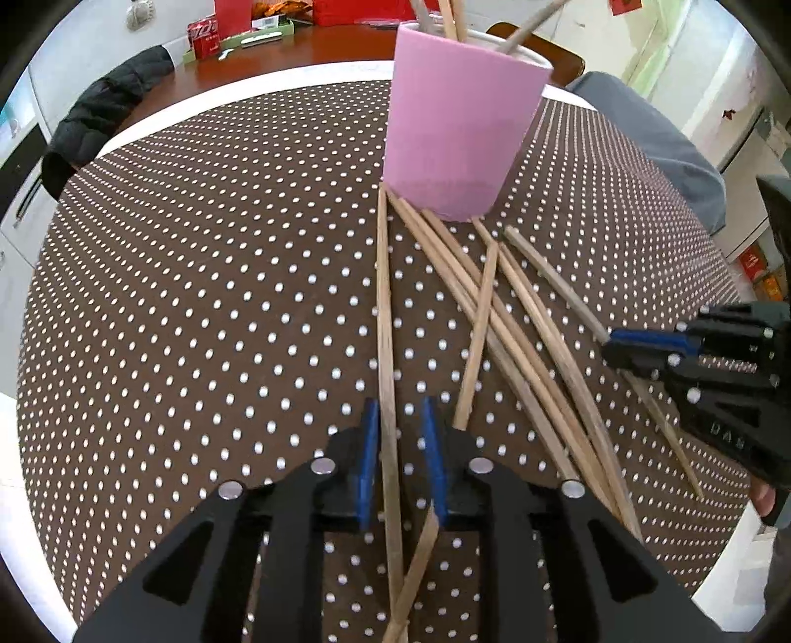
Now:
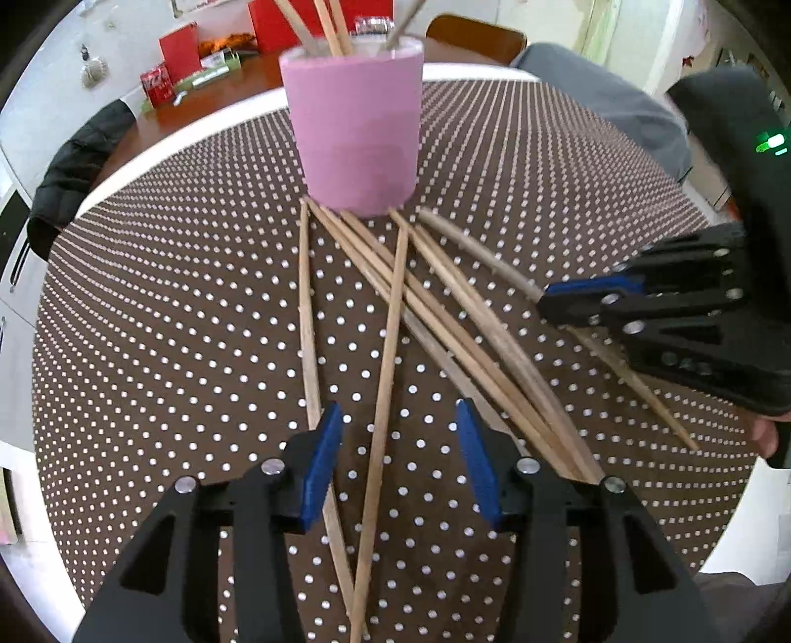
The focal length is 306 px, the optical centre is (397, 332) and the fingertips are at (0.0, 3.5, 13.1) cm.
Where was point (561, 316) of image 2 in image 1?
[625, 364]
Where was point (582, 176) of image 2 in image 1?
[639, 221]
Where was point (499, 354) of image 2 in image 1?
[570, 392]
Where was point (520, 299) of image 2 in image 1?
[587, 338]
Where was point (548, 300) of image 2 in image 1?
[616, 346]
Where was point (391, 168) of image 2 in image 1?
[487, 176]
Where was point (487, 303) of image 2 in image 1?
[562, 338]
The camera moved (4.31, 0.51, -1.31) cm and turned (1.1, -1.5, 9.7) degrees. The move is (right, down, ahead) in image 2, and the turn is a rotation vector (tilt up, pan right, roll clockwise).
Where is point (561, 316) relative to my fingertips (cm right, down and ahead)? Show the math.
Same point in image 1: (625, 364)
Lens distortion: too large to triangulate
Depth: about 14.5 cm
Right of the camera: about 8.7 cm
Down from the camera: about -0.8 cm
From the fingertips = (right, down, depth) - fingertips = (8.7, -0.8, 14.5) - (0.0, 3.5, 13.1) = (8.7, -4.3, 1.4) cm
Is that point where the fingertips would close? no
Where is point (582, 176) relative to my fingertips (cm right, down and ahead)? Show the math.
Same point in image 1: (639, 221)
Lens distortion: too large to triangulate
Depth: about 22.1 cm
Right of the camera: about 17.4 cm
Down from the camera: about -14.7 cm
From the fingertips = (right, down, depth) - fingertips = (17.4, -14.7, 22.1) - (0.0, 3.5, 13.1) = (17.4, -18.2, 9.0) cm
Is that point where the fingertips would close? no
